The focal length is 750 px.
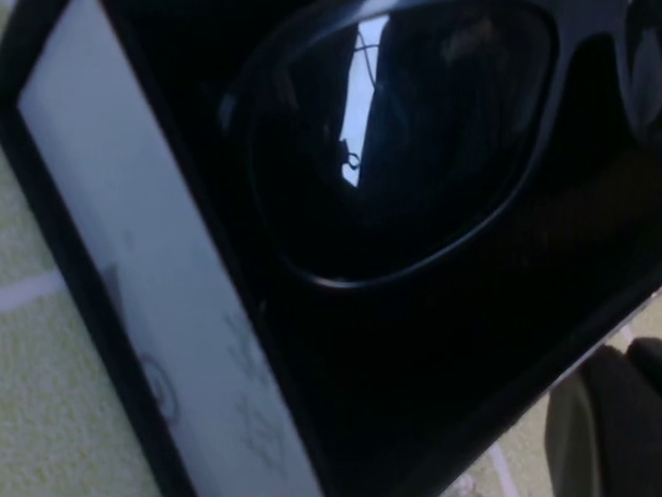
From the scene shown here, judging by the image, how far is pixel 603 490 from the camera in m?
0.074

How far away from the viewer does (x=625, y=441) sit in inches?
3.28

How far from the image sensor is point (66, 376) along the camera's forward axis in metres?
0.090

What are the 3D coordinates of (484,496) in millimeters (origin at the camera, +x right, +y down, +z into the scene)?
(21, 34, 103)

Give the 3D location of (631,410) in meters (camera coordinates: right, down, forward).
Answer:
(0.035, 0.019, 0.090)

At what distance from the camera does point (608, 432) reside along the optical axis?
0.085 meters

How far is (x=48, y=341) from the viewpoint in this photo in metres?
0.090

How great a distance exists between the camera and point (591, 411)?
0.299 ft

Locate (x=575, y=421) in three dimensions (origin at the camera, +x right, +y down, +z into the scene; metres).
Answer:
(0.032, 0.023, 0.101)

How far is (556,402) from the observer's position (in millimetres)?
113

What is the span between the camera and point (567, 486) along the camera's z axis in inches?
4.17

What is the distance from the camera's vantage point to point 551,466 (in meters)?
0.114

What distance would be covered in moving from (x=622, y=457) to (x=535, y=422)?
0.106 ft
